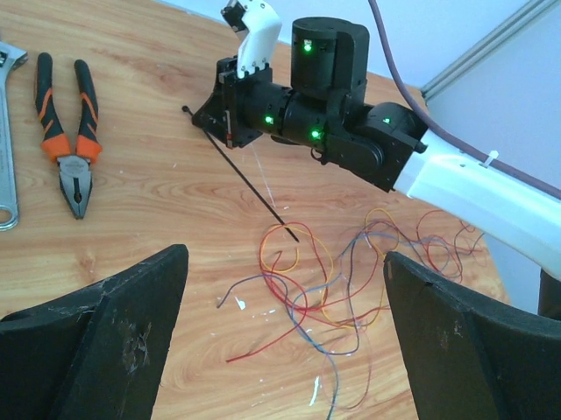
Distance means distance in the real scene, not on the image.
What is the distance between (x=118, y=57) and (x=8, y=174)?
0.716 feet

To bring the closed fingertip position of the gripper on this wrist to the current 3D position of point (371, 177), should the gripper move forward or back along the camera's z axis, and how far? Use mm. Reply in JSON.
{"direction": "forward", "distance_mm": 190}

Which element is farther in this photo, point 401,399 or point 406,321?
point 401,399

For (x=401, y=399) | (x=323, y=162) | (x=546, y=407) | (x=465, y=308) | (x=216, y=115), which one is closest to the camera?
(x=546, y=407)

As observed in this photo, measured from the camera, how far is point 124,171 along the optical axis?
39.4 centimetres

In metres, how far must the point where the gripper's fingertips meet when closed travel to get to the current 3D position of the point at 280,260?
0.31

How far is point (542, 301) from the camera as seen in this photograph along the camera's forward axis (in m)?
0.32

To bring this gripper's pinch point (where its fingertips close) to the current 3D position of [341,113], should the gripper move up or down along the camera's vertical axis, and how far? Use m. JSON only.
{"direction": "up", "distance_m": 0.114}

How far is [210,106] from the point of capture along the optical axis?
42.9 centimetres

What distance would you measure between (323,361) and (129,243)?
0.896ft

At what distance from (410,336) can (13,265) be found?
0.34 meters

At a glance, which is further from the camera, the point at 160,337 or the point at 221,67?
the point at 221,67

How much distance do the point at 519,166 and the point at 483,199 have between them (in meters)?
0.61

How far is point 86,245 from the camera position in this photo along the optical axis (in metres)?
0.34

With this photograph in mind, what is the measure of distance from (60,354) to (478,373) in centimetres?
8.8

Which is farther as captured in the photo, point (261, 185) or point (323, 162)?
point (261, 185)

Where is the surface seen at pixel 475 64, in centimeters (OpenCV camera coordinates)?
(47.9, -37.7, 85.5)

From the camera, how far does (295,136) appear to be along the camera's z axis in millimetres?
363

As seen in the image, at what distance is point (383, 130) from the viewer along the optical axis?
0.31 m

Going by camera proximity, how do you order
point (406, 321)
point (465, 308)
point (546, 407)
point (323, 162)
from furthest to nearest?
1. point (323, 162)
2. point (406, 321)
3. point (465, 308)
4. point (546, 407)

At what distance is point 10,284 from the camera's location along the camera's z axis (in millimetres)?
298

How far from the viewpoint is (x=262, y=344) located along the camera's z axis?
1.307 ft

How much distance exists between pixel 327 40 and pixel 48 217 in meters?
0.31

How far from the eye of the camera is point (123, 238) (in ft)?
1.20

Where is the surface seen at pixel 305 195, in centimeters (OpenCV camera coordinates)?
(3.0, -2.7, 53.0)

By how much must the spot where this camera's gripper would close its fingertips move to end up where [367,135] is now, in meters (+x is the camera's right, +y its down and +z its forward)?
(0.077, -0.091, 0.169)

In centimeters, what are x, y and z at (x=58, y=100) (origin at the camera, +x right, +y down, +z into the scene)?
(-25.9, -12.9, 38.5)
